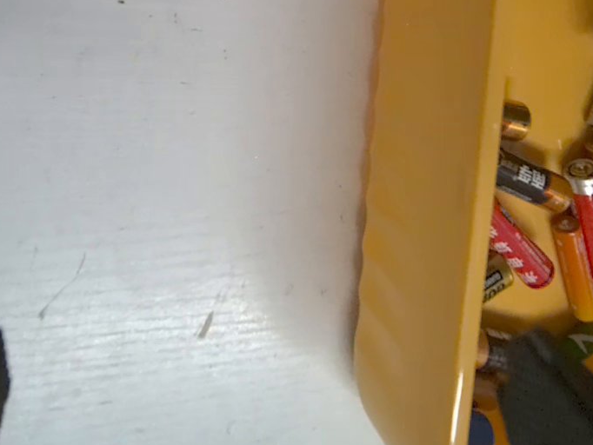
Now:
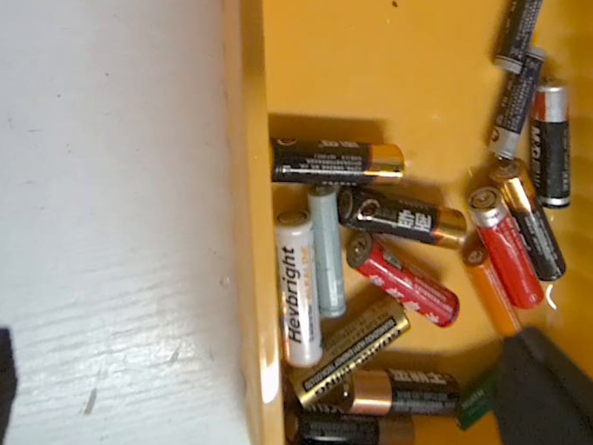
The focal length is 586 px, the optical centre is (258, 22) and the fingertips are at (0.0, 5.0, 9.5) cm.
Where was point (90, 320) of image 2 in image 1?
[218, 238]
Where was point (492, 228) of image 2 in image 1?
[588, 197]
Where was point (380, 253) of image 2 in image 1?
[498, 204]
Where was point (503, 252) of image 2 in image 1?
out of view
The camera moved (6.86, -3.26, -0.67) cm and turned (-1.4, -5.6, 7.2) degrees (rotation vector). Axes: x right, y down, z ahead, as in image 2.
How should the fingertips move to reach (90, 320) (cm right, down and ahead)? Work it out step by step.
In image 1: (218, 238)
Lens distortion: small
Corrected for the turn = (218, 238) rotated by (1.4, 5.6, -7.2) degrees = (302, 222)
Shift in x = 302 - 90 = 212 px
Pixels from centre = 302 - 258 = 44 px
Depth = (focal length * move right - pixels from centre * move ahead) / shift = (586 * 6.86 - 44 * (-0.67)) / 212 = (4019.96 - (-29.48)) / 212 = 4049.44 / 212 = 19.1 cm
Right of the camera ~ -5.5 cm
Down from the camera ~ 9.1 cm
From the fingertips = (right, down, depth) - fingertips = (-5.5, 9.1, 19.1) - (0.0, 5.0, 9.5) = (-5.5, 4.1, 9.6) cm
Between the fingers? no
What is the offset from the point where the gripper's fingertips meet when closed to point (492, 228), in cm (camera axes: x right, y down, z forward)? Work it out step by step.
In image 1: (588, 197)
Lens distortion: small
Corrected for the turn = (588, 197) rotated by (1.4, 5.6, -7.2) degrees = (686, 144)
Shift in x = 686 - 492 = 194 px
Pixels from centre = 686 - 258 = 428 px
Depth = (focal length * move right - pixels from centre * move ahead) / shift = (586 * 6.86 - 428 * (-0.67)) / 194 = (4019.96 - (-286.76)) / 194 = 4306.72 / 194 = 22.2 cm
Right of the camera ~ 8.9 cm
Down from the camera ~ 7.3 cm
From the fingertips = (right, down, depth) - fingertips = (8.9, 7.3, 22.2) - (0.0, 5.0, 9.5) = (8.9, 2.3, 12.7) cm
Between the fingers? no
